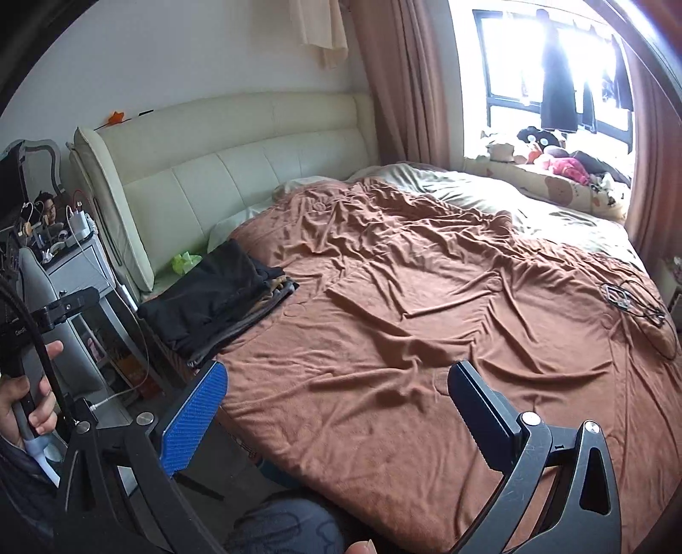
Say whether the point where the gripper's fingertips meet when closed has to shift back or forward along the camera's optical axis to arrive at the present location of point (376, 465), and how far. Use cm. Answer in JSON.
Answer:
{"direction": "forward", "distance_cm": 18.9}

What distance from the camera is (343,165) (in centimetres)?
151.3

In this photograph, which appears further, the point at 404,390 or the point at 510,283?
the point at 510,283

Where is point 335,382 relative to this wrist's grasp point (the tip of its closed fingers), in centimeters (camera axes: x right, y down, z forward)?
(-0.8, 13.4, 32.7)

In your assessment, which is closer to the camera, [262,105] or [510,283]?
[510,283]

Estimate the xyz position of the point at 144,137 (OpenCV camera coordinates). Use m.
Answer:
(-0.747, -0.578, 0.688)

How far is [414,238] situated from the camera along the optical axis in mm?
881

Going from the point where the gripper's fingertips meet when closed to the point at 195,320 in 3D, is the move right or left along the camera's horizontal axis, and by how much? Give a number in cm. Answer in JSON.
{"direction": "left", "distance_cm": 29.6}

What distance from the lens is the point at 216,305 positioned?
524mm

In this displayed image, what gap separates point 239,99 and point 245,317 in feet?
3.502

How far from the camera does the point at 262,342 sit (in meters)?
0.568

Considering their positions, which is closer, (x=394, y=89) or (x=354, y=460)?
(x=354, y=460)

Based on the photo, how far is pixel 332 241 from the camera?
92.0cm

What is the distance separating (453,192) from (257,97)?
1058mm

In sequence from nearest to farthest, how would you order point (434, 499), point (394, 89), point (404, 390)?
1. point (434, 499)
2. point (404, 390)
3. point (394, 89)

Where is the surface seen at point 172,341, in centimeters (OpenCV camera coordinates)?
(-32.0, 10.4, 43.1)

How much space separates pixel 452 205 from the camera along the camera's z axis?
1.016 metres

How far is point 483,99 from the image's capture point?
148.4cm

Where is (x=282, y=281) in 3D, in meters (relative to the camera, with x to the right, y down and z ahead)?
(-0.142, -0.016, 0.658)

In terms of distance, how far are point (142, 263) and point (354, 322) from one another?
0.761 metres

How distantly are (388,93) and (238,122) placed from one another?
1042 millimetres

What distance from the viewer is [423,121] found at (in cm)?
138.5

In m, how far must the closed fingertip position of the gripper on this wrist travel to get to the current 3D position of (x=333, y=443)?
0.305

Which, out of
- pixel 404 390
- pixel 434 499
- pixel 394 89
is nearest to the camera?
pixel 434 499

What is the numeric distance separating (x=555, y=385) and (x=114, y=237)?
126.0 cm

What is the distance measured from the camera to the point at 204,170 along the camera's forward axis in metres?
0.908

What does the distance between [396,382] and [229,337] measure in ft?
1.220
